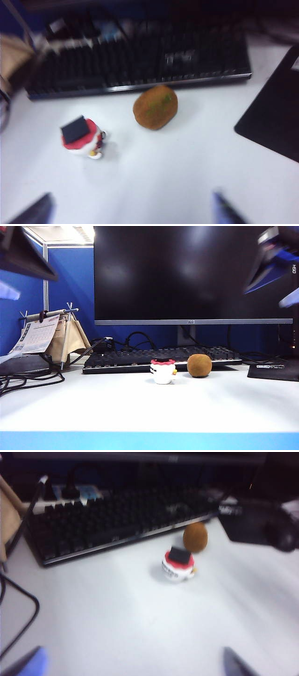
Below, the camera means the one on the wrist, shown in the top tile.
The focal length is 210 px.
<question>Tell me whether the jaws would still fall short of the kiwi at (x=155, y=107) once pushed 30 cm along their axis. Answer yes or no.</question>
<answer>No.</answer>
